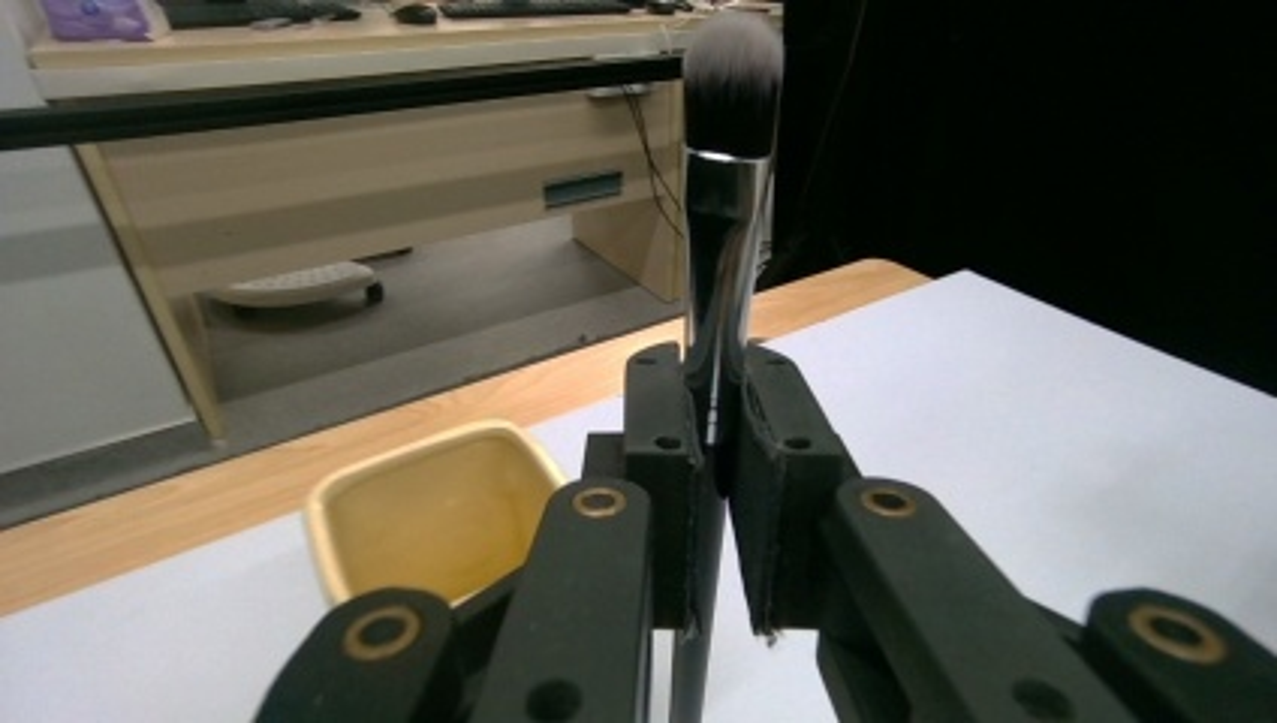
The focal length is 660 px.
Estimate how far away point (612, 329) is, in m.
1.734
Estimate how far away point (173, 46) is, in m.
1.030
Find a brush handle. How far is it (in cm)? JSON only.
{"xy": [730, 182], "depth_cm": 8.0}
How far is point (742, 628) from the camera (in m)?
0.306
